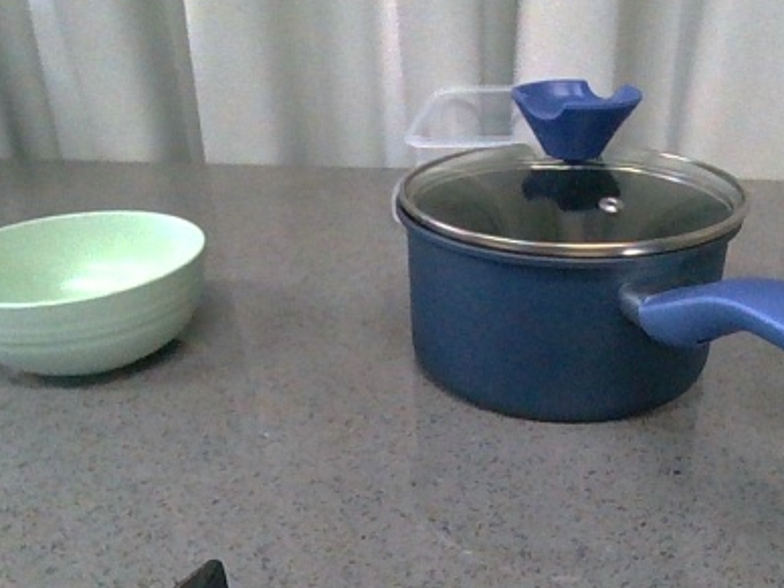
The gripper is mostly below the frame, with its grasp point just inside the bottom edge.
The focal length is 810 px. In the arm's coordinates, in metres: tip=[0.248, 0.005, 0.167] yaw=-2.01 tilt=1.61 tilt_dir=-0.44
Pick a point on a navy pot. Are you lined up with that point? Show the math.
Navy pot: at (548, 324)
Spot straight below the gripper: below the picture
Error right in the picture ≈ 0.020 m
Error up in the picture ≈ 0.253 m
Picture right, in the arm's axes = (cos(yaw), sin(yaw)) = (cos(-2.01), sin(-2.01)) = (-0.425, -0.905)
Picture up, in the arm's axes = (-sin(yaw), cos(yaw)) = (0.905, -0.425)
Move = error right × picture right + error up × picture up = 0.020 × (-0.425, -0.905) + 0.253 × (0.905, -0.425) = (0.220, -0.126) m
Target = tip + move = (0.248, 0.005) + (0.220, -0.126) = (0.468, -0.121) m
Length of the move = √(0.220² + (-0.126)²) = 0.254 m
Lined up (within 0.02 m)? 0.254 ≥ 0.02, so no
